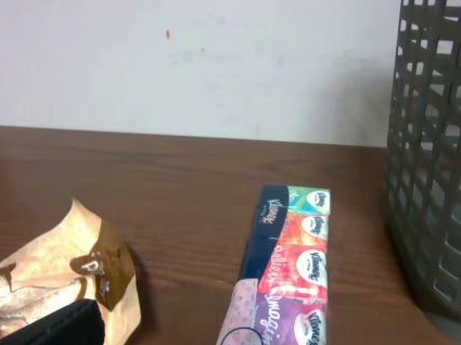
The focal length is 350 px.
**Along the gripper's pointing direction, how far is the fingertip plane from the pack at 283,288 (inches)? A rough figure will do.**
5 inches.

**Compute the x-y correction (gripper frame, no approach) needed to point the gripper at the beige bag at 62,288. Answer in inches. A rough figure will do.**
6 inches left / 5 inches down.

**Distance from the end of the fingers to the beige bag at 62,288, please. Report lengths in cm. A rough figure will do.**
25 centimeters.

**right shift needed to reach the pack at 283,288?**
Yes.

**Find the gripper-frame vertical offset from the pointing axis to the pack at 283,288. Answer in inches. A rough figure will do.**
4 inches down.

